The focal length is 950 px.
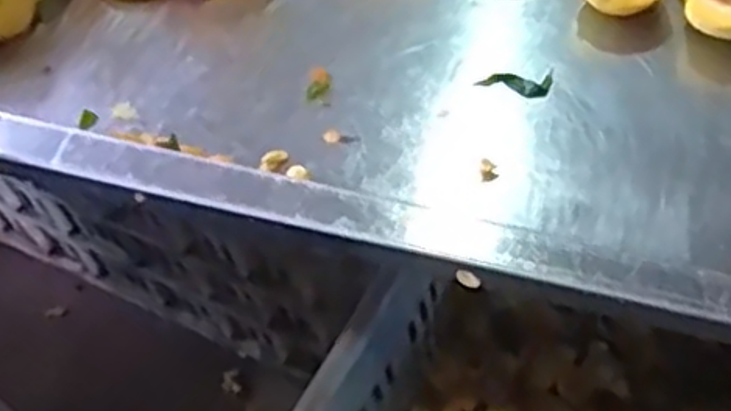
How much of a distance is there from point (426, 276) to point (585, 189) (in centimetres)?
19.5

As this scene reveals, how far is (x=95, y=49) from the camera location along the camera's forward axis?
0.637 metres

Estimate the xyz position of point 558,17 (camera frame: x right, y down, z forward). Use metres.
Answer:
(0.126, -0.123, 0.606)

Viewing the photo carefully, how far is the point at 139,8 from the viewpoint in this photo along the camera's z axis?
666mm

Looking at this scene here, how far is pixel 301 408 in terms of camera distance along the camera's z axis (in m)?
0.600

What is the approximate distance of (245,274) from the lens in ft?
2.705

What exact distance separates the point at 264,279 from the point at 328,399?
0.240 metres

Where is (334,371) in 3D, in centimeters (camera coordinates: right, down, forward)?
(-1.7, 10.3, 60.5)

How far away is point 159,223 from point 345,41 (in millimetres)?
290

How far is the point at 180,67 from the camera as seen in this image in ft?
2.036

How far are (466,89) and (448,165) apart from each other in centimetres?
6.1

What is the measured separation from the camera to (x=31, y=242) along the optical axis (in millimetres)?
1032

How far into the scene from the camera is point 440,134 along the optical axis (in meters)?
0.562

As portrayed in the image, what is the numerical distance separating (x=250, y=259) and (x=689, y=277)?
1.524 ft

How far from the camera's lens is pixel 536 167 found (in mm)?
535

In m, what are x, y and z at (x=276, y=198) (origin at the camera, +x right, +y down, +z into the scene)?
(-0.041, -0.004, 0.477)

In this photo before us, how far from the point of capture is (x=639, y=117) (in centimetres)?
55.0

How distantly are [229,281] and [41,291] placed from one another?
0.910ft
